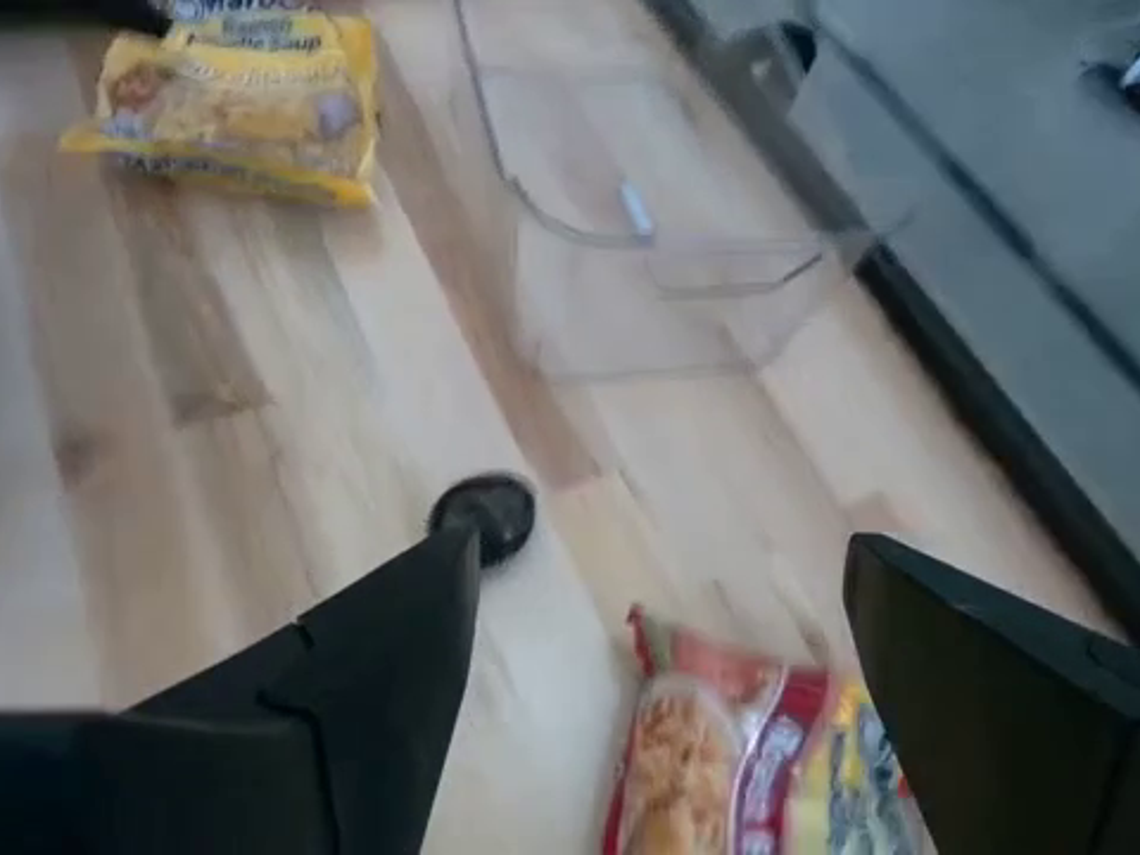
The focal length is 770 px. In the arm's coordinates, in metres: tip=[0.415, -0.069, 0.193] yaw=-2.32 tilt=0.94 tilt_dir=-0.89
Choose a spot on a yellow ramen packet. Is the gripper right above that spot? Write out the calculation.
Yellow ramen packet: at (238, 103)
Going straight down, the gripper lands at: (520, 778)
Offset right in the picture ≈ -0.153 m
Offset up in the picture ≈ 0.277 m
Picture right, in the arm's axes = (cos(yaw), sin(yaw)) = (cos(-2.32), sin(-2.32)) = (-0.681, -0.732)
Picture up, in the arm's axes = (-sin(yaw), cos(yaw)) = (0.732, -0.681)
Move = offset right · picture right + offset up · picture up = -0.153 · (-0.681, -0.732) + 0.277 · (0.732, -0.681) = (0.307, -0.077) m
New position = tip + move = (0.415, -0.069) + (0.307, -0.077) = (0.722, -0.146) m
Distance to move = √(0.307² + (-0.077)²) = 0.317 m
Lined up (within 0.02 m)? 0.317 ≥ 0.02, so no
